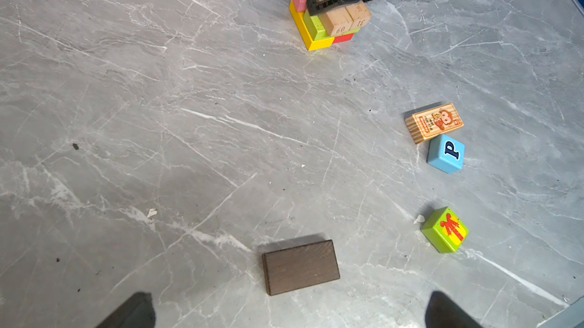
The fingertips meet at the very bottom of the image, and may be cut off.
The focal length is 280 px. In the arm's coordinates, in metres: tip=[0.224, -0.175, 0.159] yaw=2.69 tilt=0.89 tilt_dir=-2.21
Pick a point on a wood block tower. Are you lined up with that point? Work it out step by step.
Wood block tower: pixel (326, 16)
Going straight down, the gripper lands at: (244, 291)
Error right in the picture ≈ 0.065 m
Error up in the picture ≈ 0.240 m
Picture right, in the arm's axes = (cos(yaw), sin(yaw)) = (cos(2.69), sin(2.69)) = (-0.900, 0.436)
Picture up, in the arm's axes = (-sin(yaw), cos(yaw)) = (-0.436, -0.900)
Move = error right × picture right + error up × picture up = 0.065 × (-0.900, 0.436) + 0.240 × (-0.436, -0.900) = (-0.163, -0.188) m
New position = tip + move = (0.224, -0.175) + (-0.163, -0.188) = (0.061, -0.363) m
Distance to move = √((-0.163)² + (-0.188)²) = 0.249 m
Lined up (within 0.02 m)? 0.249 ≥ 0.02, so no
